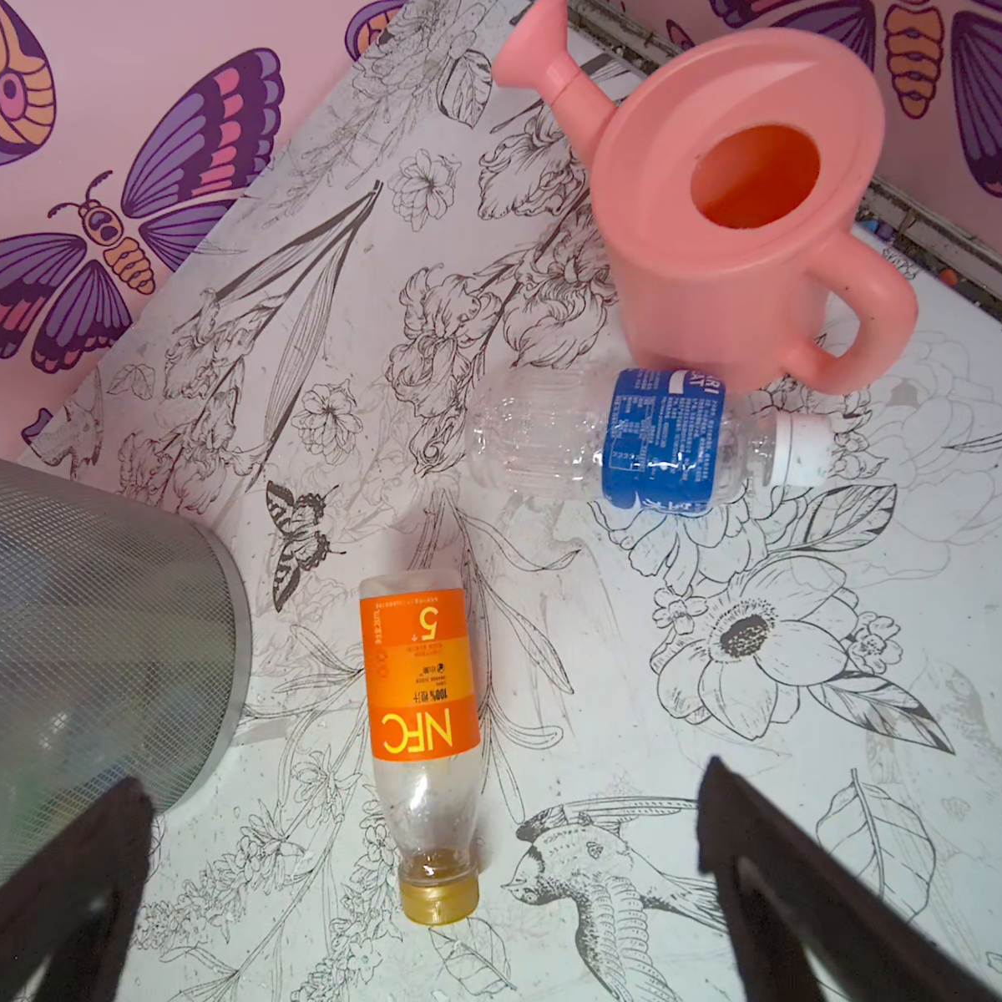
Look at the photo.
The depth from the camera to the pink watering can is 21.3 cm.
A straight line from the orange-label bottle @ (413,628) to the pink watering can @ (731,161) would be 23.0 cm long.
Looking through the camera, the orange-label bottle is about 28.7 cm away.
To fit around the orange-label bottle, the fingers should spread 5.5 cm.
